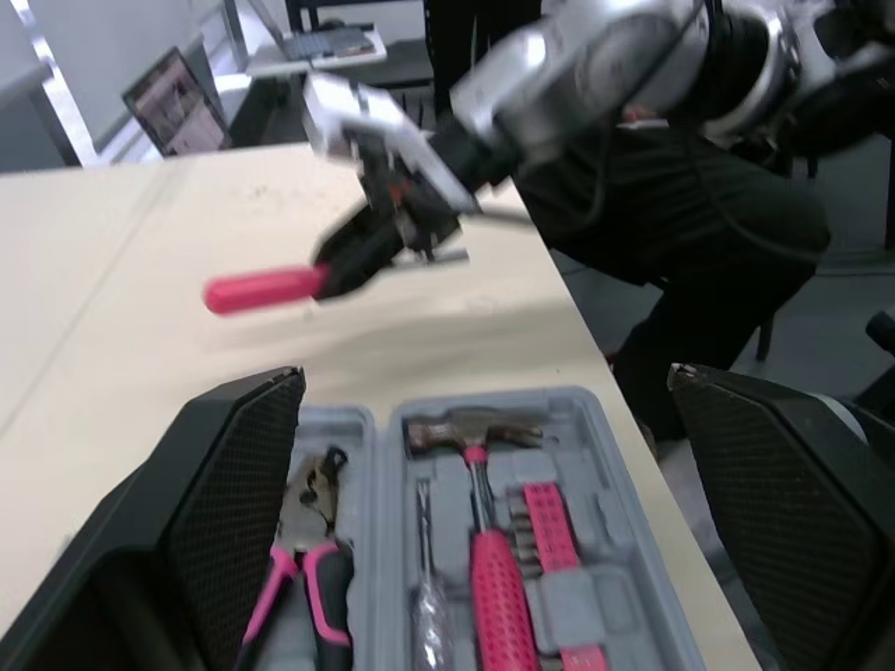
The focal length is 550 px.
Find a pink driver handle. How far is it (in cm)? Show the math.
Pixel: (498, 593)
Edge pixels: (474, 606), (525, 598)
Size in pixels = sqrt((525 - 474)^2 + (606 - 598)^2) = 52 px
Real size: about 2.2 cm
Depth = focal length * real size / size in pixels = 550 * 2.2 / 52 = 23.3 cm
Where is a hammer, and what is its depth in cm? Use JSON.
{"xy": [508, 649], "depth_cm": 21.5}
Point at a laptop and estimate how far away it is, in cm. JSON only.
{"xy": [169, 104], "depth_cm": 106.2}
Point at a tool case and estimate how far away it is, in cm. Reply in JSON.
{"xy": [610, 604], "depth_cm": 23.6}
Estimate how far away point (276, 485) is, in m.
0.086
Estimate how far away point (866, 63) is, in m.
0.285
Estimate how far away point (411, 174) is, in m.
0.307
